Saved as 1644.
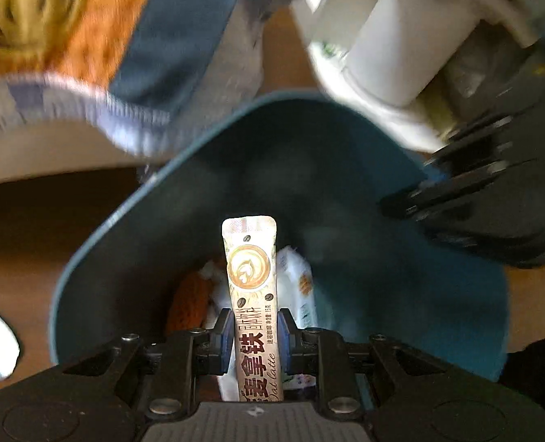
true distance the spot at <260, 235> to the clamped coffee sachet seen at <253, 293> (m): 0.025
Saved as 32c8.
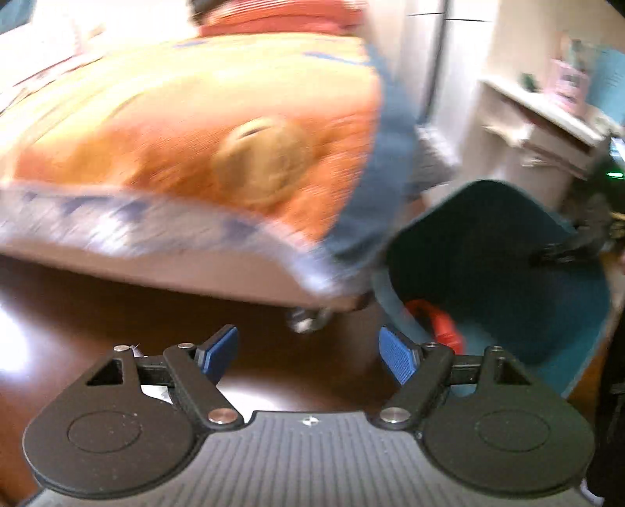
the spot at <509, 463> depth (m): 0.036
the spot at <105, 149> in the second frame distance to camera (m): 0.200
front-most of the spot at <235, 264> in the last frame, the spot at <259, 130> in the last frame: spot at <259, 130> in the last frame
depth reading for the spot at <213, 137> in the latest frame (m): 0.190
